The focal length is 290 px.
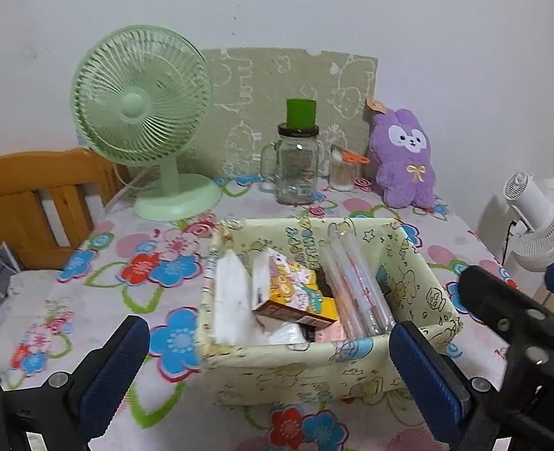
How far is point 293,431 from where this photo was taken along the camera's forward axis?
19.8 centimetres

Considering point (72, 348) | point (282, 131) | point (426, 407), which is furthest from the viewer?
point (282, 131)

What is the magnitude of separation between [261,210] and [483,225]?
74.7 centimetres

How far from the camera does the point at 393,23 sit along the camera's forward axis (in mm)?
477

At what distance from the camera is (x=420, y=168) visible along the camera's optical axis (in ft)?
1.69

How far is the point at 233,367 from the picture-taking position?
0.16m

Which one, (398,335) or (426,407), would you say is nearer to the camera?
(426,407)

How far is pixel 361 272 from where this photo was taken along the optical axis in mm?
238

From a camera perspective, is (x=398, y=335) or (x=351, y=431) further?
(x=351, y=431)

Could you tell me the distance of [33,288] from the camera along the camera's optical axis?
0.43 m

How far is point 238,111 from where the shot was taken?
571 millimetres

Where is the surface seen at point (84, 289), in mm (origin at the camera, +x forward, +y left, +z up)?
(324, 259, -84)

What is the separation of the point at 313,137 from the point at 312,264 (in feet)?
0.82

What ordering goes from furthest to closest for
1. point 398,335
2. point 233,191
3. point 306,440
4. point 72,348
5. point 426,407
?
point 233,191
point 72,348
point 306,440
point 398,335
point 426,407

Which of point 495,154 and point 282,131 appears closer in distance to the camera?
point 282,131

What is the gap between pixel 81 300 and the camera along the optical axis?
307mm

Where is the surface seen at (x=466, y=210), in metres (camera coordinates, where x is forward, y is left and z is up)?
(0.736, -0.567, 0.048)

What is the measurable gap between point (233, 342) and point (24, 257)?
0.91m

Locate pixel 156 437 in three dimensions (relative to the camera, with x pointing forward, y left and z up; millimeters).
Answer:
(182, 101, -179)

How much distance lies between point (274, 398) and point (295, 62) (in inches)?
22.38

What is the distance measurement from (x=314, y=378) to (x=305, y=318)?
0.168 ft

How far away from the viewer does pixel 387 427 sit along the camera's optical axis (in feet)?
0.64

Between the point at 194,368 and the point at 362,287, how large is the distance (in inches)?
6.84
